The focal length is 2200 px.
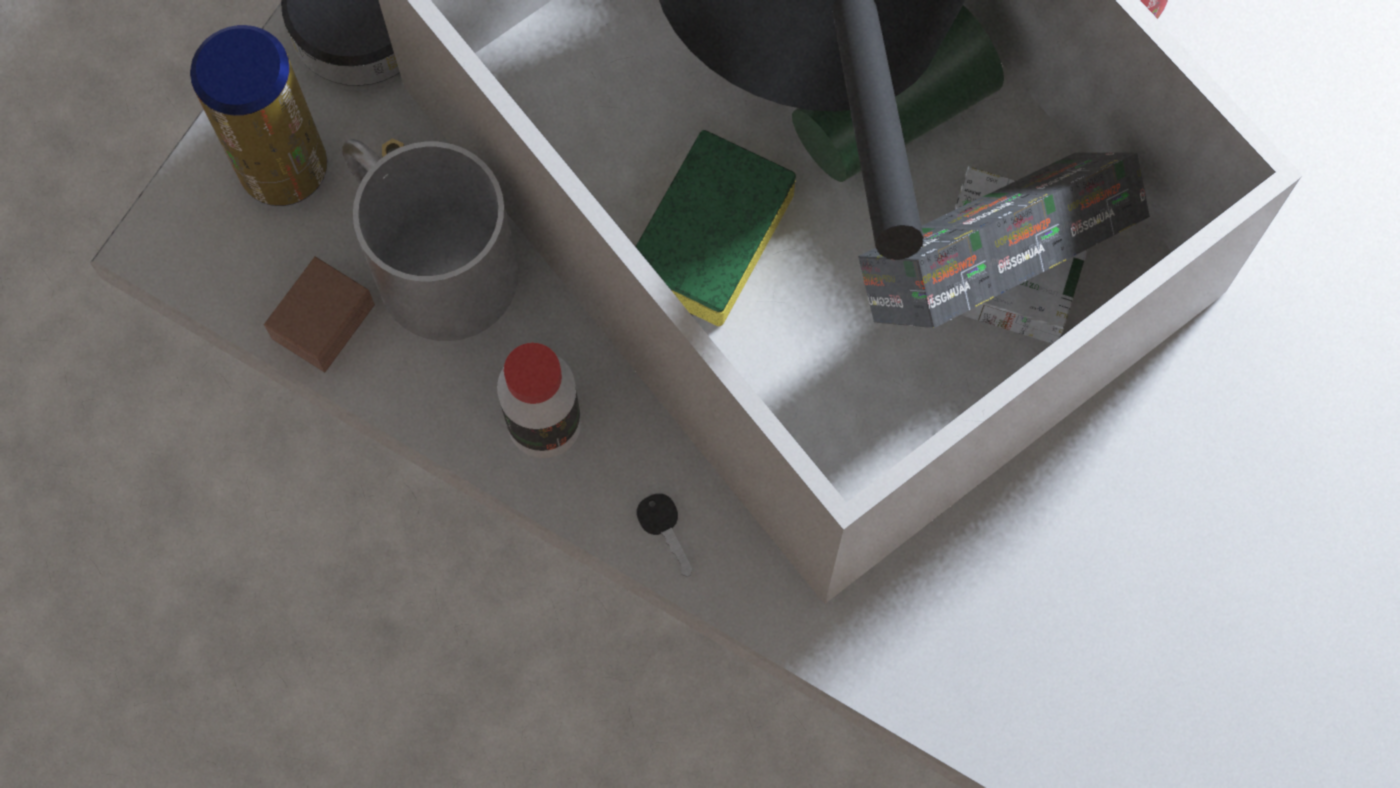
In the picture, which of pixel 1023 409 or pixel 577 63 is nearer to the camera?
pixel 1023 409

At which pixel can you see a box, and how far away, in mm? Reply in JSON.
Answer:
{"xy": [1006, 238], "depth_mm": 1152}

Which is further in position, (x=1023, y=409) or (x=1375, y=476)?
(x=1375, y=476)

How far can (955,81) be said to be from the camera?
4.095 feet

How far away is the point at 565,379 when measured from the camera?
117.7cm

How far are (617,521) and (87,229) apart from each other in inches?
41.70

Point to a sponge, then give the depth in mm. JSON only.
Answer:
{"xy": [715, 224], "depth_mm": 1251}

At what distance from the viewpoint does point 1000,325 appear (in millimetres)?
1261

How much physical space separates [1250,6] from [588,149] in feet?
1.348

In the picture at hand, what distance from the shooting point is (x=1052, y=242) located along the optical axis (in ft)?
3.849

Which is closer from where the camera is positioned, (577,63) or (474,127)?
(474,127)

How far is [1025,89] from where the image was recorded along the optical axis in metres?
1.309

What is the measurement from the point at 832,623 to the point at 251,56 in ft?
1.445

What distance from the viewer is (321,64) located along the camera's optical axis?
4.236 feet

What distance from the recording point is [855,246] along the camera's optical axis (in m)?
1.279

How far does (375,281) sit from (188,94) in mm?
1004

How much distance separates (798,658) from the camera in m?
1.209

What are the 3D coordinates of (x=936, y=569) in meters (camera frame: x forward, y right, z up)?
(1.224, 0.132, -0.098)

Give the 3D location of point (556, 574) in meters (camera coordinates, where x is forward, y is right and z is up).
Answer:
(2.009, -0.131, -0.165)
